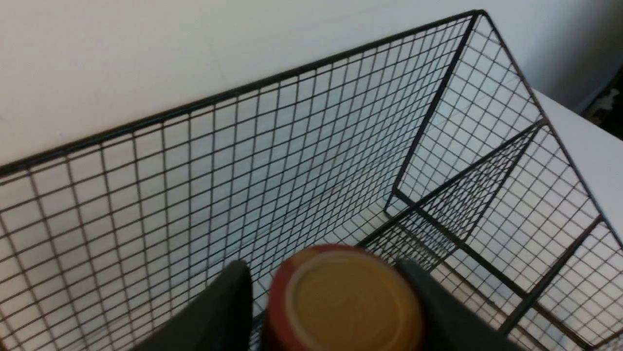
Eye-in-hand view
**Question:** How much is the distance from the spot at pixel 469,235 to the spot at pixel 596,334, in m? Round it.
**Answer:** Straight line: 0.16 m.

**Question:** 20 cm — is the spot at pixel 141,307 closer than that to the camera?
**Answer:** nope

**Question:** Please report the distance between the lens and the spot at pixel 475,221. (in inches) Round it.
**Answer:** About 22 in.

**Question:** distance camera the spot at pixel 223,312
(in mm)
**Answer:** Its depth is about 88 mm.

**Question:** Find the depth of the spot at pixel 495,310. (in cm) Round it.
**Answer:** The depth is 46 cm.

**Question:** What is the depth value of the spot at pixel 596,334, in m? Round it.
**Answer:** About 0.47 m from the camera.

